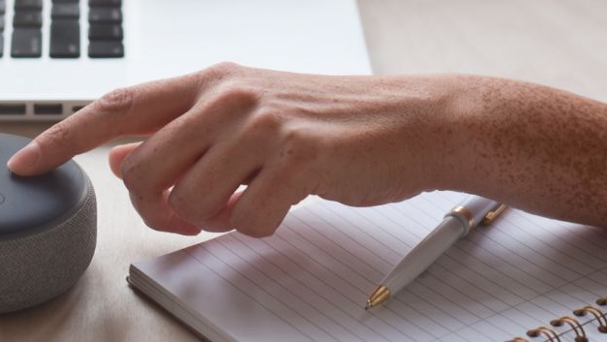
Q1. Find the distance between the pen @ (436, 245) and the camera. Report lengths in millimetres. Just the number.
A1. 793

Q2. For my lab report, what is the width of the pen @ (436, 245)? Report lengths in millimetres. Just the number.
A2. 11

